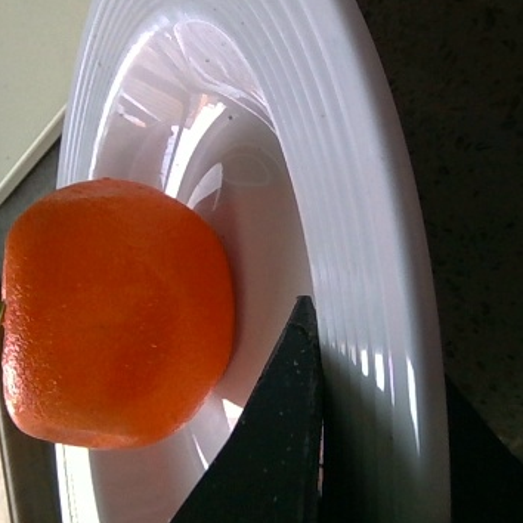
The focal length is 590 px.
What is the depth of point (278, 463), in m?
0.06
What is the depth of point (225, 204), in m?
0.17
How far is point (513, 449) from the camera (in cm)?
13.0
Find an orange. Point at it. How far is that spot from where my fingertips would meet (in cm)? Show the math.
Where the fingertips would meet: at (345, 313), depth ≈ 10.0 cm
Orange: at (115, 313), depth ≈ 14.1 cm
Forward = object depth − fingertip depth = 14.1 − 10.0 = 4.1 cm
Right of the fingertips ≈ -5.2 cm
Down from the fingertips ≈ 0.9 cm
Straight-line distance = √(forward² + right² + down²) = √(4.1² + (-5.2)² + 0.9²) = 6.7 cm
